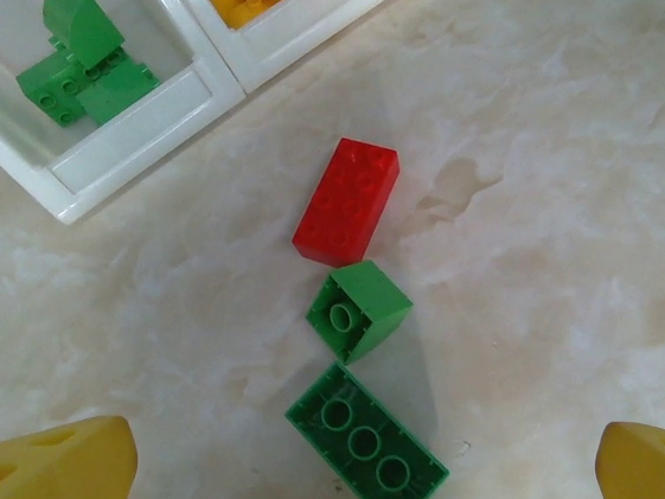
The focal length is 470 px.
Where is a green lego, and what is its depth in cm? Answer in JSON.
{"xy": [375, 454], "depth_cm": 18.4}
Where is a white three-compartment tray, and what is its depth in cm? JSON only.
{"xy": [206, 63], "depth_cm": 24.2}
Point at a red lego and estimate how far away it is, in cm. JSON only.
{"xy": [336, 229], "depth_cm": 22.5}
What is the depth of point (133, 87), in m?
0.263
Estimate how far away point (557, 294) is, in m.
0.216
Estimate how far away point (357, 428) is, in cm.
18.8
